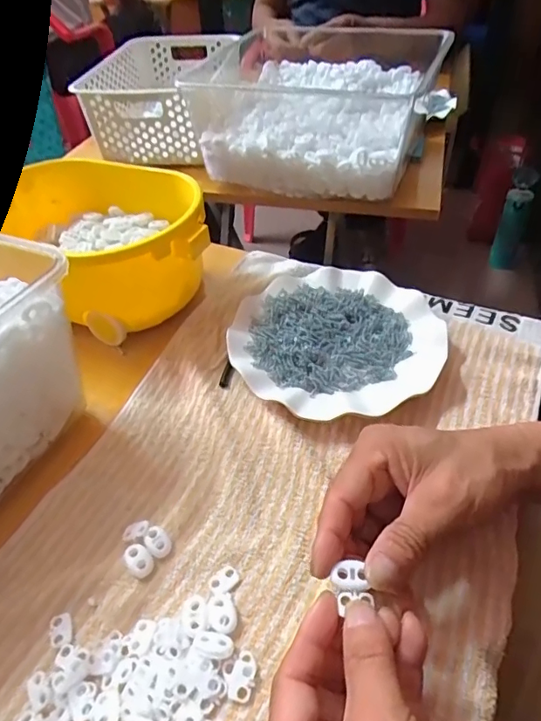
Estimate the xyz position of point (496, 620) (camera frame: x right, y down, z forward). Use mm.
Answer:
(129, 149, 290)

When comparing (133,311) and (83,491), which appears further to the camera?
(133,311)

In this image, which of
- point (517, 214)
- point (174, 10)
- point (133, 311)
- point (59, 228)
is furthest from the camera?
point (174, 10)

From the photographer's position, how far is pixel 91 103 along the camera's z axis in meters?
0.71

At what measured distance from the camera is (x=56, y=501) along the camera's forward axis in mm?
357

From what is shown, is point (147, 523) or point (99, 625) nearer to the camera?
point (99, 625)

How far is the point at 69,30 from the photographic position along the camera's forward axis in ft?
4.98

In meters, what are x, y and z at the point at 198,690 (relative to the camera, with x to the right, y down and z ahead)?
(-0.038, 0.175, 0.268)

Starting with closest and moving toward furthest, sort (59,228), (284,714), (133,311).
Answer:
(284,714), (133,311), (59,228)

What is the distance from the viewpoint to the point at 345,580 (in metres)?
0.26

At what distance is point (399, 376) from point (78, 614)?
287mm

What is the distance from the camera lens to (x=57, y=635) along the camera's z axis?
0.30 metres

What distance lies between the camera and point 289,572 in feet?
1.03

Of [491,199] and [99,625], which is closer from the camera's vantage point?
[99,625]

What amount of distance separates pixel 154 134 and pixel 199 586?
640 mm

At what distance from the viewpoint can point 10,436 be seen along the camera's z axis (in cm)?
33.9

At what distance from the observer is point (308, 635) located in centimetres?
24.6

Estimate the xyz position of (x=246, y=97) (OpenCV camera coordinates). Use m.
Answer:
(-0.035, -0.384, 0.740)

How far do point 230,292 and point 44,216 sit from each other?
23.2cm

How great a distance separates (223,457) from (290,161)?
41.7 centimetres

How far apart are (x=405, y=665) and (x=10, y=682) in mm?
214

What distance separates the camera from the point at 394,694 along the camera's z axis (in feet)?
0.67
